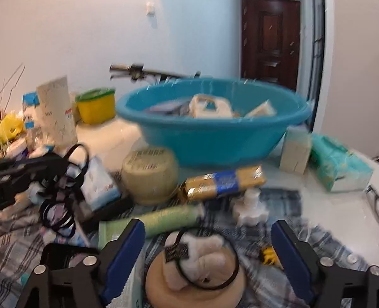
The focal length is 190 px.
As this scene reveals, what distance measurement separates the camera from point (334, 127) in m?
1.143

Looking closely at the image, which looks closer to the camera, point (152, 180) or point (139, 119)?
point (152, 180)

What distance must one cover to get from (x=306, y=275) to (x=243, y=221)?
130 mm

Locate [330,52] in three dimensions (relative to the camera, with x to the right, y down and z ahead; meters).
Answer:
(0.989, -0.775, 0.991)

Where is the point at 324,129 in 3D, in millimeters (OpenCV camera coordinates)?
(1007, -206, 1197)

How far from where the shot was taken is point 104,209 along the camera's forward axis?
19.7 cm

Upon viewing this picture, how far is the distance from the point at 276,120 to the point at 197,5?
2.117 metres

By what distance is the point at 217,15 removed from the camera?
2.154 metres

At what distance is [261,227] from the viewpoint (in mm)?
183

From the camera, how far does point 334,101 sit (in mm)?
1064

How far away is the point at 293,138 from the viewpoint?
0.845 ft

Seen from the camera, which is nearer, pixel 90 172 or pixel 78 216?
pixel 78 216

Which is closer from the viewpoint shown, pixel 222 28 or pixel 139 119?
pixel 139 119

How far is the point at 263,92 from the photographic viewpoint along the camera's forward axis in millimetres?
411

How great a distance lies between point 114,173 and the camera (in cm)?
28.4

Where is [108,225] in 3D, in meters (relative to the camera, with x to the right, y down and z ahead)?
(-0.091, 0.077, 0.190)

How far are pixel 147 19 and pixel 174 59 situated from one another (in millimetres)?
484

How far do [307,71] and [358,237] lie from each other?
3194mm

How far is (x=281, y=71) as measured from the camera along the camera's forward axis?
3.334 meters

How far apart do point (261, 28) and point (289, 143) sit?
3970 mm

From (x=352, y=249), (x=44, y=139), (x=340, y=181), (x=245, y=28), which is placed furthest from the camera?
(x=245, y=28)

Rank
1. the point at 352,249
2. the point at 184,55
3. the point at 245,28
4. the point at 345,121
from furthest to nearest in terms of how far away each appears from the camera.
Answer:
1. the point at 245,28
2. the point at 184,55
3. the point at 345,121
4. the point at 352,249

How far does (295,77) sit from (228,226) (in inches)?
159.34
